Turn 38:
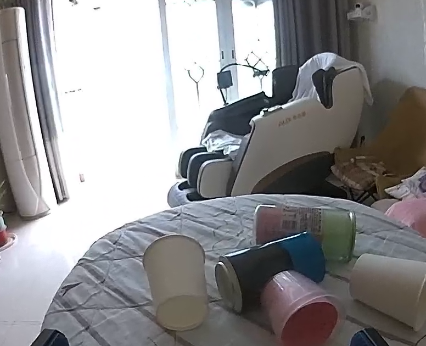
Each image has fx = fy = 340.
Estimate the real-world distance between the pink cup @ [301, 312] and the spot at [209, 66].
2.90 m
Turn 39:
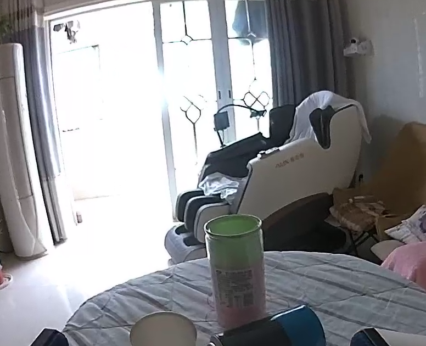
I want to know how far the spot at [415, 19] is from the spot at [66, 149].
3.15 m
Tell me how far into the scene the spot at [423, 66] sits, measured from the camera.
1.74 m
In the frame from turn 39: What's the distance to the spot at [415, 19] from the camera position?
1.70 m
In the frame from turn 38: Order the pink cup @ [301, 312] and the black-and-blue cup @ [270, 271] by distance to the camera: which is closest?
the pink cup
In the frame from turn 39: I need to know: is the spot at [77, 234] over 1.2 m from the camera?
yes
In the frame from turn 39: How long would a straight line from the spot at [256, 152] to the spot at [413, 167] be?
1.08 m
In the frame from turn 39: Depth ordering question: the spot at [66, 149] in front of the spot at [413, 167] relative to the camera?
no
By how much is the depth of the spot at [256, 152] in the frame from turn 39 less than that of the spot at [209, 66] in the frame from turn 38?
0.58 m
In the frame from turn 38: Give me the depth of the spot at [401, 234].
0.47 m
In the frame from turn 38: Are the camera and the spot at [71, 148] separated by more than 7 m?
no
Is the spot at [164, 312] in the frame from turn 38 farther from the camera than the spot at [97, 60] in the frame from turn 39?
no
